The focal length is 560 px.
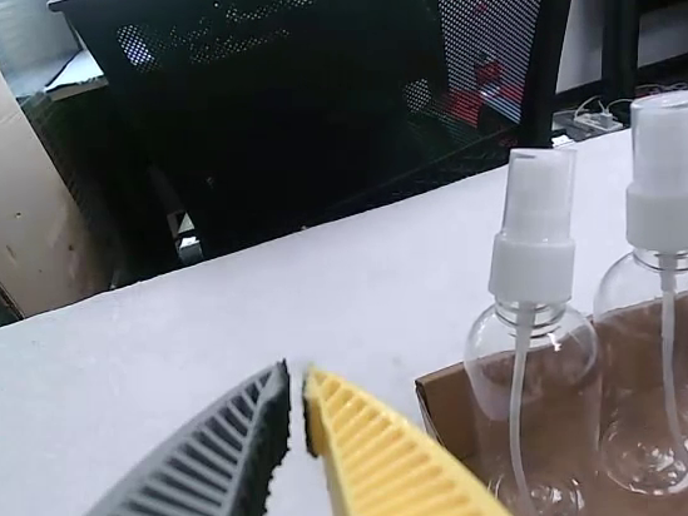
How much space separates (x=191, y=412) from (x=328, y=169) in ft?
1.303

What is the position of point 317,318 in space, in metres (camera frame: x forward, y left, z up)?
(0.372, 0.017, -0.040)

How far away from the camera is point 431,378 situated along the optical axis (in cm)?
23.3

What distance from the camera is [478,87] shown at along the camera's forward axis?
0.641m

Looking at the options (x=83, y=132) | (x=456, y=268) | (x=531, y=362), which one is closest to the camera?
(x=531, y=362)

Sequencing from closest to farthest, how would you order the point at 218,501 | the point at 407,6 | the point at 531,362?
the point at 218,501 < the point at 531,362 < the point at 407,6

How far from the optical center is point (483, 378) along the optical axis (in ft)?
0.616

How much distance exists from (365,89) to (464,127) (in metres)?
0.135

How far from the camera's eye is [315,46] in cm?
56.3

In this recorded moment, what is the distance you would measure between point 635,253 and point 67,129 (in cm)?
162.0

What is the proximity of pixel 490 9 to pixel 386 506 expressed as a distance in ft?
1.937

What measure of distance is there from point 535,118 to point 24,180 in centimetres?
106.7

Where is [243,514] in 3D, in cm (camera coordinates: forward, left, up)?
(9.0, 1.6, -4.1)

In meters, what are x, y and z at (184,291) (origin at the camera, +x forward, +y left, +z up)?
(0.440, 0.125, -0.026)

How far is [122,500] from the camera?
0.088 meters

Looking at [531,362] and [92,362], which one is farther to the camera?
[92,362]

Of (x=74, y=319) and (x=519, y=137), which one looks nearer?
(x=74, y=319)

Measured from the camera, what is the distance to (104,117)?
5.107 feet

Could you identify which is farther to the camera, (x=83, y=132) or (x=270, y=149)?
(x=83, y=132)

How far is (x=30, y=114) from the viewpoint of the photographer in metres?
1.347

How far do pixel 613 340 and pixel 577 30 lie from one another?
2.173 meters

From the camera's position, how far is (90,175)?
1.563 metres

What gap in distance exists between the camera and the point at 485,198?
0.447 m
